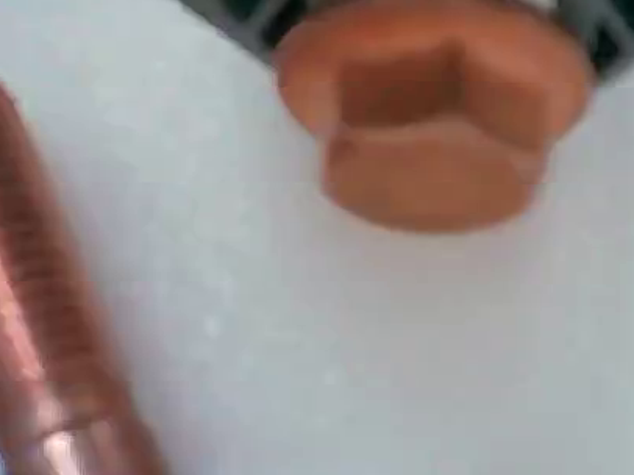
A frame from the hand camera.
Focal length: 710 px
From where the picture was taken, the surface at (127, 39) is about 11 centimetres away.
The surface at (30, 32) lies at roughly 11 centimetres from the camera.
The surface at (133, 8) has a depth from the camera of 11 centimetres.
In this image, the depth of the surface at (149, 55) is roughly 11 centimetres.
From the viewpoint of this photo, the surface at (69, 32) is 11 centimetres away.
